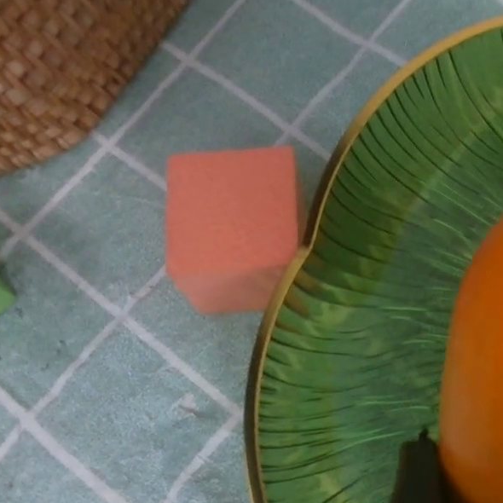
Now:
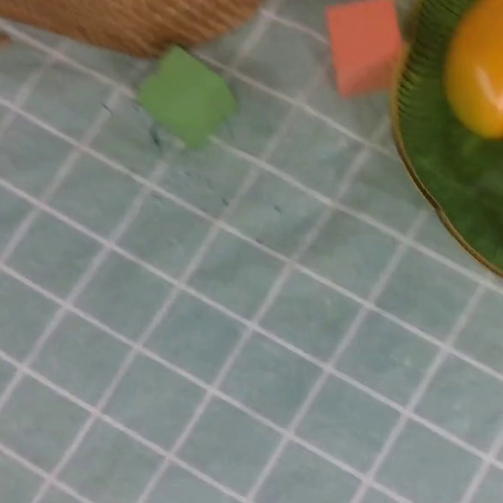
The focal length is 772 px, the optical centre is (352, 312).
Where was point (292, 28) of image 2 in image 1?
[144, 176]
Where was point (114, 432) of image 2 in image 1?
out of view
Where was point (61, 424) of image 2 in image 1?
out of view
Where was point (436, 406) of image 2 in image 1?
out of view
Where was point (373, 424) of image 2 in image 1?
out of view
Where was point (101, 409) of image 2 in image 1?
out of view
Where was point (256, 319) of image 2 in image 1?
out of view
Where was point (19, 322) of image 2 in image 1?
out of view
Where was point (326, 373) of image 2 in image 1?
out of view
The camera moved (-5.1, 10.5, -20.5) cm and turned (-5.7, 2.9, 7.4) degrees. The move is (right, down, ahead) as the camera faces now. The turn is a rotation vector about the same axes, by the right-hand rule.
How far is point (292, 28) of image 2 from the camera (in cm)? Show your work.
Match in image 1: (144, 176)
Lens distortion: small
With the camera's turn undone = (144, 176) rotated by (5.7, -2.9, -7.4) degrees = (75, 124)
Shift in x = 75 - 292 = -217 px
Pixels from centre = 75 - 352 = -277 px
Depth = (focal length * move right - pixels from centre * move ahead) / shift = (772 * (-5.1) - (-277) * (-20.5)) / (-217) = (-3937.2 - 5678.5) / (-217) = -9615.7 / (-217) = 44.3 cm
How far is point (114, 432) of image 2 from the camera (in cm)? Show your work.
Match in image 1: out of view, so can't triangulate
Estimated depth ≈ 41.0 cm
